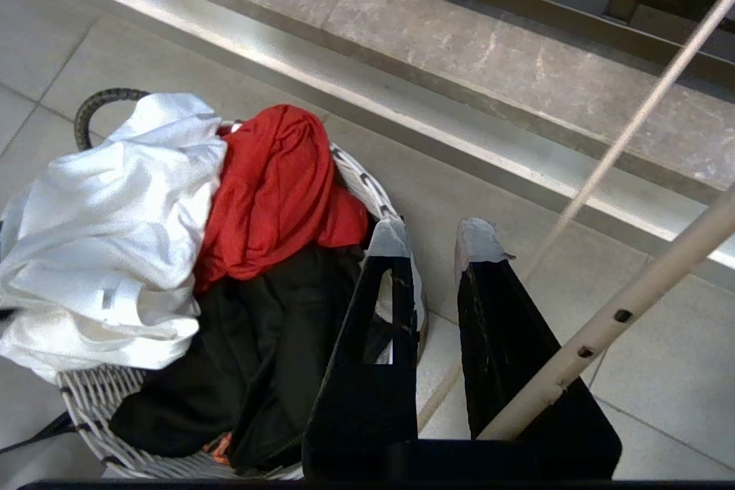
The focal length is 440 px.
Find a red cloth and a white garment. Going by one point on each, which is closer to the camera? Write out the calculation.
Red cloth: at (282, 208), depth ≈ 39.4 cm
White garment: at (95, 240), depth ≈ 34.8 cm
Compare the depths: 34.8 < 39.4
Closer: white garment
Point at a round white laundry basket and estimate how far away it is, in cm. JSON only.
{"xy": [95, 388], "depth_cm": 43.6}
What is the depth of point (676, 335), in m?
0.655
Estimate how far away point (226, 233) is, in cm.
38.4
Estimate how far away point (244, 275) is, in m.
0.410
